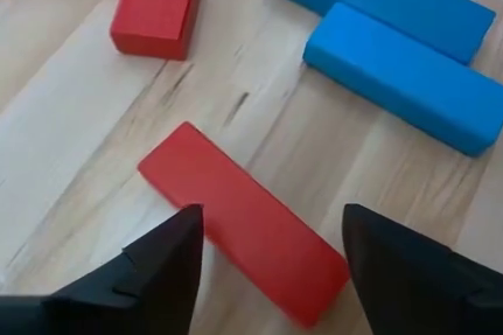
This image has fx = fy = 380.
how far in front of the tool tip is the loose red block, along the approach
15mm

